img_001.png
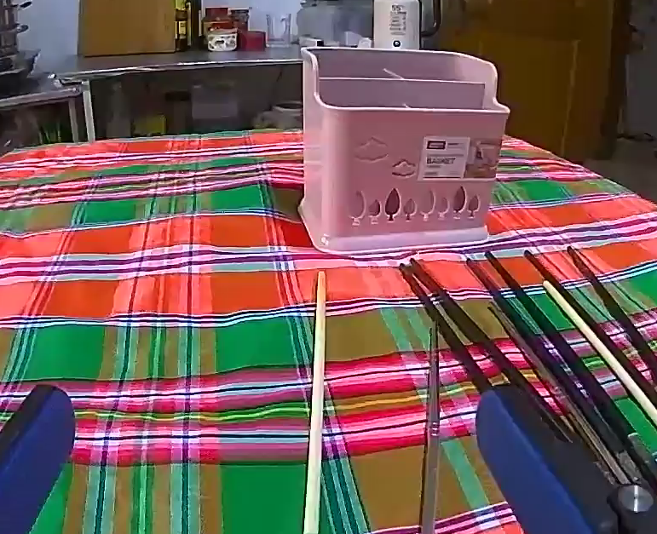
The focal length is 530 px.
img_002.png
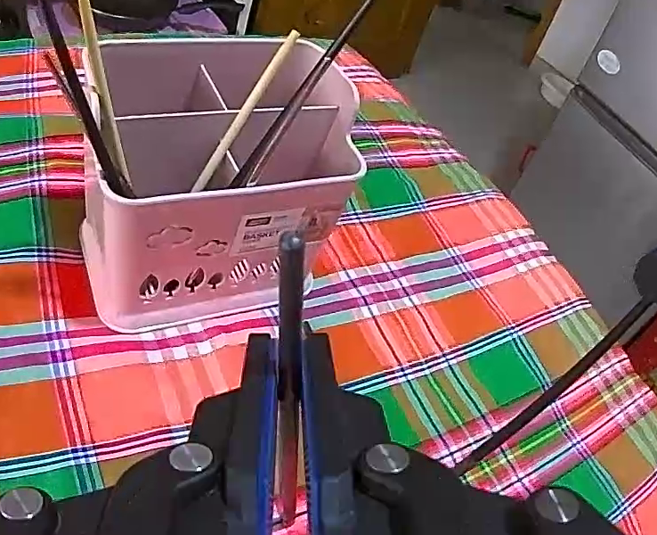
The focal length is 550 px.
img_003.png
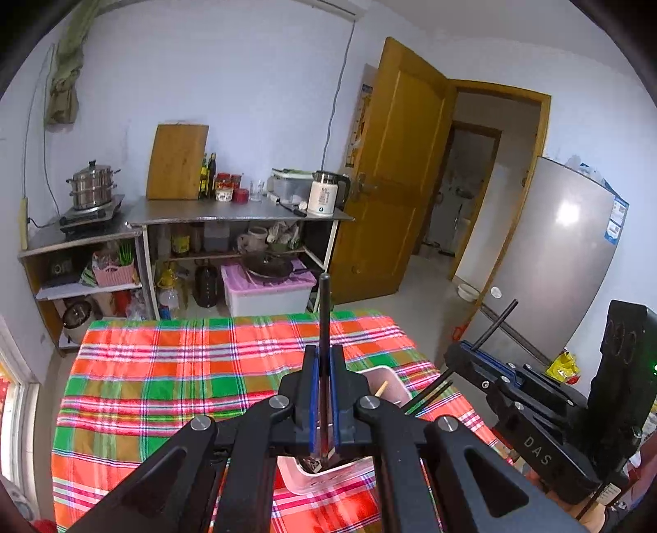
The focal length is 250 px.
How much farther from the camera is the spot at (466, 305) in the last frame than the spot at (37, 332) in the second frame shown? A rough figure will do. 209cm
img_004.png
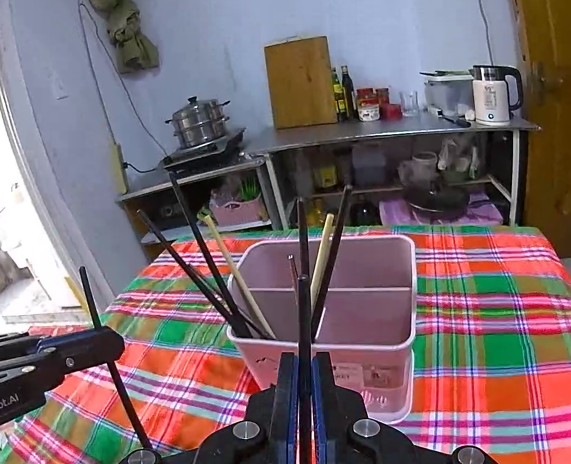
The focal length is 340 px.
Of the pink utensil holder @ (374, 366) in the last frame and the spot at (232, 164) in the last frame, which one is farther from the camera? the spot at (232, 164) in the last frame
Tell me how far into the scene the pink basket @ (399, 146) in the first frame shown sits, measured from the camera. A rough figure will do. 36cm
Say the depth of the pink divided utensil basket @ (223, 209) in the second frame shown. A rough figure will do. 27cm
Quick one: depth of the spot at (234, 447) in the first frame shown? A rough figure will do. 22cm
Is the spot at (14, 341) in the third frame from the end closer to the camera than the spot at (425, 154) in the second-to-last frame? yes
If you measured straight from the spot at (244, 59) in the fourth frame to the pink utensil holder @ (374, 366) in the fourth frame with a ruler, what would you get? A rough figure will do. 165cm
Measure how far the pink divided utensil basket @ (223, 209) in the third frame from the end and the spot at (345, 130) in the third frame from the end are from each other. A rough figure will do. 9cm
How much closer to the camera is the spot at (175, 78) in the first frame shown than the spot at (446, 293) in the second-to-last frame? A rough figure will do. 98cm
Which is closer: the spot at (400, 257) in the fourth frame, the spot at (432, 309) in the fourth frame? the spot at (400, 257) in the fourth frame
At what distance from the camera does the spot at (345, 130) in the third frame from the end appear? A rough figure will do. 31cm
